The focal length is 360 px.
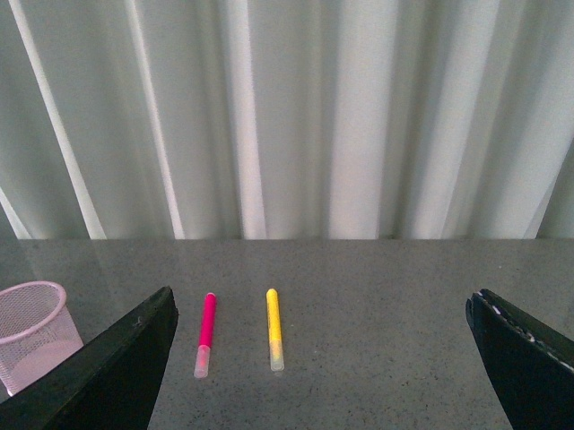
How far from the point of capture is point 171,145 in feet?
1.894

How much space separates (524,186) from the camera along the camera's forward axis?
2.011 ft

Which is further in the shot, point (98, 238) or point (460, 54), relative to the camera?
point (98, 238)

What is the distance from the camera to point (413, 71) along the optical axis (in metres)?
0.555

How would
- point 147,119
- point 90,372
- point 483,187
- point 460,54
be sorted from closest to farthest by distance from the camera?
point 90,372 → point 460,54 → point 147,119 → point 483,187

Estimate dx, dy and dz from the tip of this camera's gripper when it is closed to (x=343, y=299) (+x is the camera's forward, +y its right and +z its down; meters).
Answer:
(0.423, 0.074, 0.095)

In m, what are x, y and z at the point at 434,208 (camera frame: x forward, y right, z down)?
(0.638, 0.264, -0.020)

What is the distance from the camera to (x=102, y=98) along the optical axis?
0.573 m

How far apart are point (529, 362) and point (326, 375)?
36.8 cm

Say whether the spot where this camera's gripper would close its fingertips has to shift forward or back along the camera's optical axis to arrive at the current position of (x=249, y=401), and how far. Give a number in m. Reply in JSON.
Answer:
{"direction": "forward", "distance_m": 0.284}

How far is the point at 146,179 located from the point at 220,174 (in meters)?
0.144

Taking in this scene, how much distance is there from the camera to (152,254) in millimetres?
633

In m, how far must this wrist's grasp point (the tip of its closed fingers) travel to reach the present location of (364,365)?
0.366

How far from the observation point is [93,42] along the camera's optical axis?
0.531 metres

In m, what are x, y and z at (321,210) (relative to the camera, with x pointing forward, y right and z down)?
(0.691, 0.066, -0.018)

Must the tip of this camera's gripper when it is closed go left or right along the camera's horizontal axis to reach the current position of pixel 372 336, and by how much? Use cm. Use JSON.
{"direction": "right", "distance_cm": 10.2}

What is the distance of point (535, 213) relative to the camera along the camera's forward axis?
2.077 feet

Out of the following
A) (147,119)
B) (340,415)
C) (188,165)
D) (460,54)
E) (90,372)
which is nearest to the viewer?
(90,372)

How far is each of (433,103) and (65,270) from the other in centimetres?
66.3

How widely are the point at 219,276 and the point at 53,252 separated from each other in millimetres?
326

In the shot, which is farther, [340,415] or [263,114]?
[263,114]

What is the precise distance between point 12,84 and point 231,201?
15.63 inches

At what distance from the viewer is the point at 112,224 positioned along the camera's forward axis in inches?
26.64

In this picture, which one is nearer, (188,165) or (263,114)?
(263,114)

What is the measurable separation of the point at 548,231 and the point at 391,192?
1.040ft

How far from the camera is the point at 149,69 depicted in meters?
0.510

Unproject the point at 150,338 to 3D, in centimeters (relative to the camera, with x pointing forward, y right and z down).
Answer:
(8.4, -3.3, 2.8)
